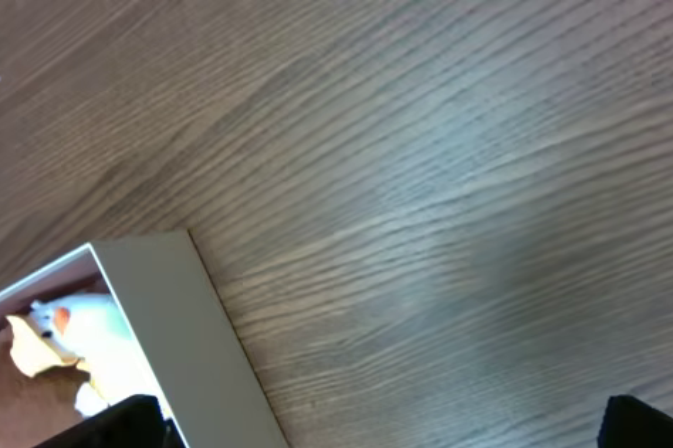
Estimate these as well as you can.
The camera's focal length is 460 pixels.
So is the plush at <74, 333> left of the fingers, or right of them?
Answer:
left
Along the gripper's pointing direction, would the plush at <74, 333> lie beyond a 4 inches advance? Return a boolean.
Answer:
True
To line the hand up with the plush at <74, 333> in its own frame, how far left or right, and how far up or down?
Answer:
8.1 inches to the left / 4.2 inches down
